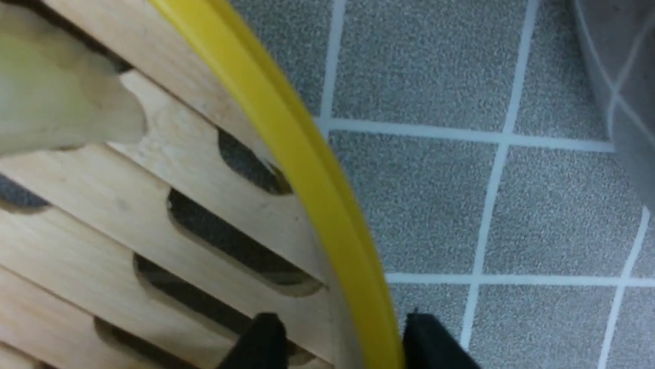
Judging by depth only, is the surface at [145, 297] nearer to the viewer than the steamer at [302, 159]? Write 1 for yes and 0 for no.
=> 0
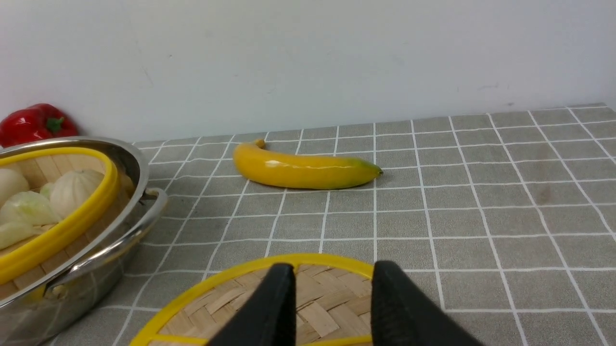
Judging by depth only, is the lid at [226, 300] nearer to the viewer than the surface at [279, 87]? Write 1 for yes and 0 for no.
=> 1
